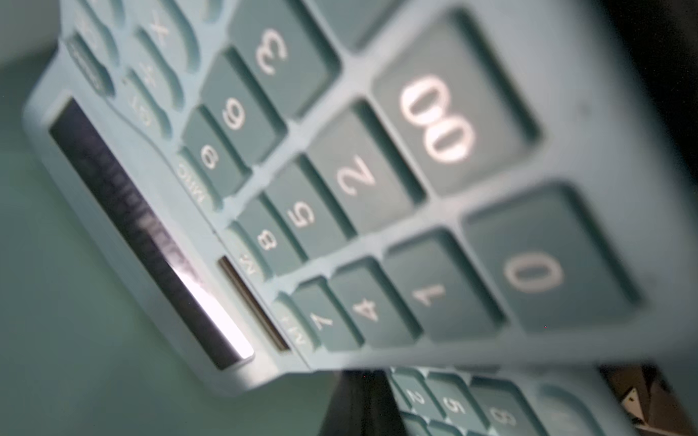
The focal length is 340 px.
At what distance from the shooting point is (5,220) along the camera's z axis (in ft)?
0.401

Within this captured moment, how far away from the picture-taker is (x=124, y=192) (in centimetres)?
11.7

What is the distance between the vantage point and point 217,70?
0.061 metres

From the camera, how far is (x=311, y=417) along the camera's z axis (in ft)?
0.518

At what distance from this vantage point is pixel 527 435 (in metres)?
0.082

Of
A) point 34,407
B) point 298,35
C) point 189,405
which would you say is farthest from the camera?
point 189,405

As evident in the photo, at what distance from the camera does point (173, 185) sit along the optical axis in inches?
3.90

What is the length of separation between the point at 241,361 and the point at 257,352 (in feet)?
0.035

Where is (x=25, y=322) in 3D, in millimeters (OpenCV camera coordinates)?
(-105, 31, 119)

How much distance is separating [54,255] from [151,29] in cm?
10.1

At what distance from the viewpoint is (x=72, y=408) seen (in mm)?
120

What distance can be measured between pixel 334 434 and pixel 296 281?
3.0 centimetres

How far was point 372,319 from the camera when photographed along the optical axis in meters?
0.068

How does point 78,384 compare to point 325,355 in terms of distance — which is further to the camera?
point 78,384

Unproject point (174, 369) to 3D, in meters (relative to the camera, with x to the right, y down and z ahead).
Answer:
(-0.066, 0.053, 0.138)

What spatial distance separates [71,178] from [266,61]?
11.2 cm

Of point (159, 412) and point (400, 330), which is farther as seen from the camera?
point (159, 412)

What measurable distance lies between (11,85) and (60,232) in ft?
0.162

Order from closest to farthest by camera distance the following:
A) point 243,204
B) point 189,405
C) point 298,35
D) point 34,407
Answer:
point 298,35 → point 243,204 → point 34,407 → point 189,405

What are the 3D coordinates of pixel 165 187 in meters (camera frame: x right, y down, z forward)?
(-0.053, -0.009, 0.102)

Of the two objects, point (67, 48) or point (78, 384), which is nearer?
point (67, 48)

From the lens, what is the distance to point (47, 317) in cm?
12.2

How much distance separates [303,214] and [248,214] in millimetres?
18
